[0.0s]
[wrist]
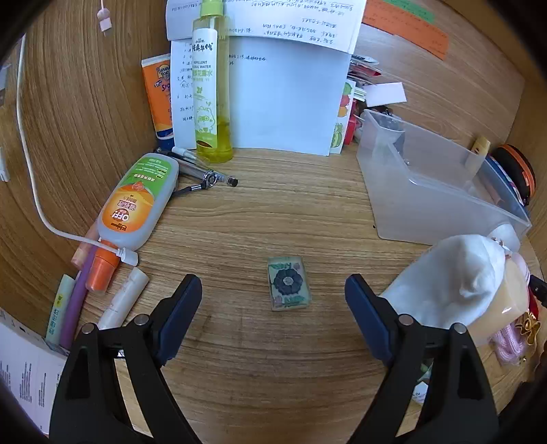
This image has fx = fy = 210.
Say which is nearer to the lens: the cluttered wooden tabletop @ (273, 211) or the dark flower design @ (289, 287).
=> The dark flower design
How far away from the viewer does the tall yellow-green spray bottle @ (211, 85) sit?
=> Around 170mm
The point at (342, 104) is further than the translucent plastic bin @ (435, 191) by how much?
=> Around 101mm
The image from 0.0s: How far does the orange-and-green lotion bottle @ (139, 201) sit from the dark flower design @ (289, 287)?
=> Around 141mm
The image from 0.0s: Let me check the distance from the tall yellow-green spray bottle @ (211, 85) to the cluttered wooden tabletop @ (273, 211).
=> Around 142mm
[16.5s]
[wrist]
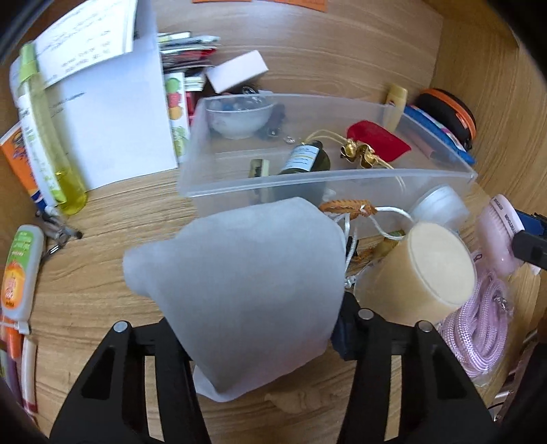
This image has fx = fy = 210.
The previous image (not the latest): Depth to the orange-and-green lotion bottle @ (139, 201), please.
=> Around 154mm
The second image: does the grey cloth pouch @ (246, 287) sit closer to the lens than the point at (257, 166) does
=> Yes
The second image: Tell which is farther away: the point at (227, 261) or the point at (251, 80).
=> The point at (251, 80)
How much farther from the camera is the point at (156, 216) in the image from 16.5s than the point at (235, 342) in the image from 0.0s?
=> 56mm
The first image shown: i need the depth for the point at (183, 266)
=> Around 147mm
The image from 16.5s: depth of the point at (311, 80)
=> Around 301mm
